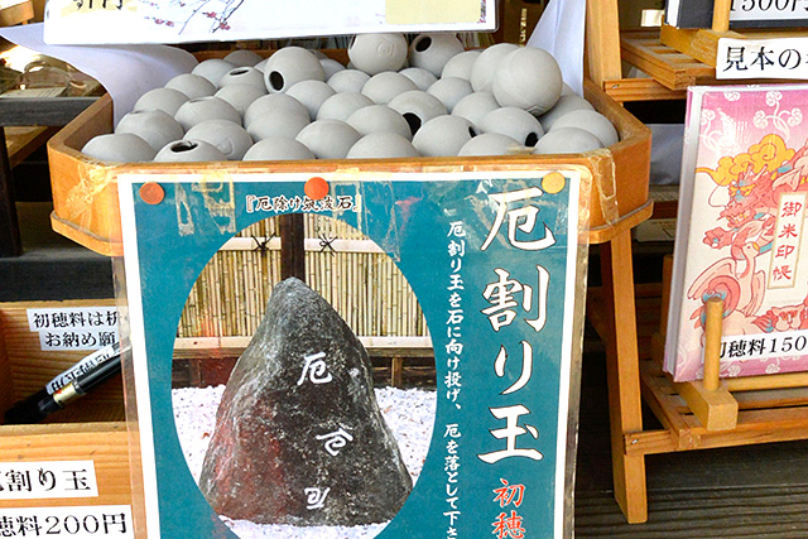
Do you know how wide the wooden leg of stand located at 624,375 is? ~20 mm
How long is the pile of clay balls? ~307 mm
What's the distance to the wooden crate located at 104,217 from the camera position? ~640 mm
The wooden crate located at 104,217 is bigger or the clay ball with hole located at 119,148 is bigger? The wooden crate
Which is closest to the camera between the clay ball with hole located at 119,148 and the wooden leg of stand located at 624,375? The clay ball with hole
